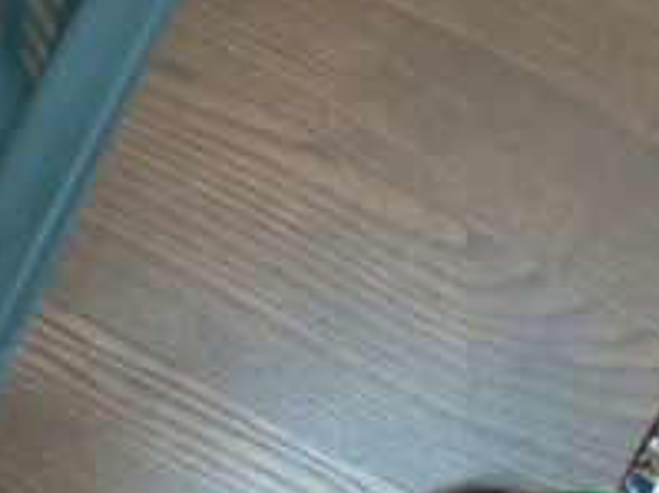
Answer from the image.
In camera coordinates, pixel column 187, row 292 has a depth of 18.6 in.
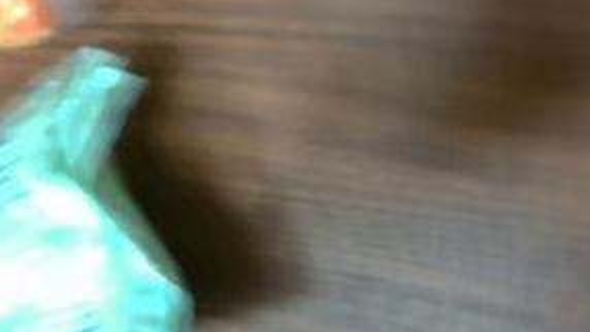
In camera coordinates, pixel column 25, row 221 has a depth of 4.4 in.
